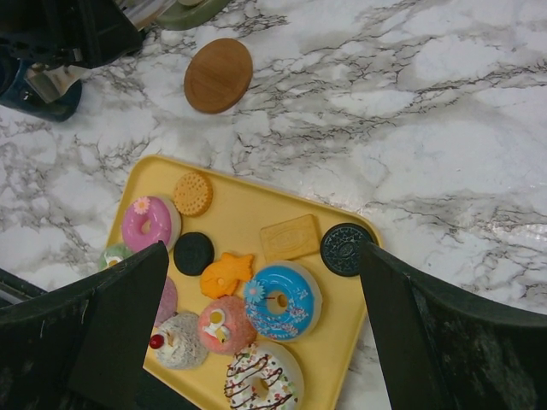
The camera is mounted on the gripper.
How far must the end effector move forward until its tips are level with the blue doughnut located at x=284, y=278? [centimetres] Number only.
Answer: 5.6
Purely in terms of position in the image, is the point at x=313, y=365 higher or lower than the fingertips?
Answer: lower
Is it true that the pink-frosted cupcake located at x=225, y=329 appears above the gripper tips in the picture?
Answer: no
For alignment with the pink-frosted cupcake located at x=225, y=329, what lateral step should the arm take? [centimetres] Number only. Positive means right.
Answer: -3.9
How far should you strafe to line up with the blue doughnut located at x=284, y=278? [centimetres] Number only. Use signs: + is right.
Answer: 1.3
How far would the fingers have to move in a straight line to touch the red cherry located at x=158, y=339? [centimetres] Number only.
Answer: 22.6
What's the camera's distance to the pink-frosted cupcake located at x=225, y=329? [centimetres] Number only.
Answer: 29.6
